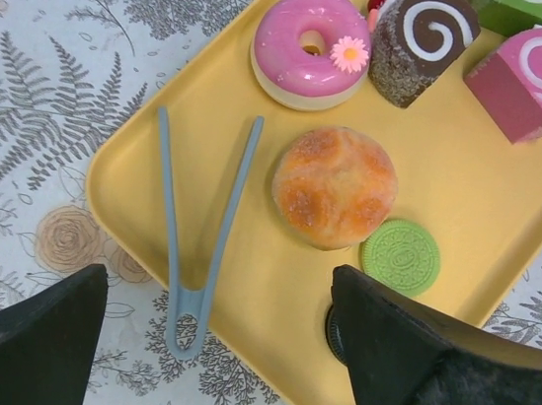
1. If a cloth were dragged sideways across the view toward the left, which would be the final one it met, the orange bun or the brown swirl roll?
the orange bun
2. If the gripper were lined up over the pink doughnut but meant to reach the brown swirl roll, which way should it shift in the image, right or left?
right
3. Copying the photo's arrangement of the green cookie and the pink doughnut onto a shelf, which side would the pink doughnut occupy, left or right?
left
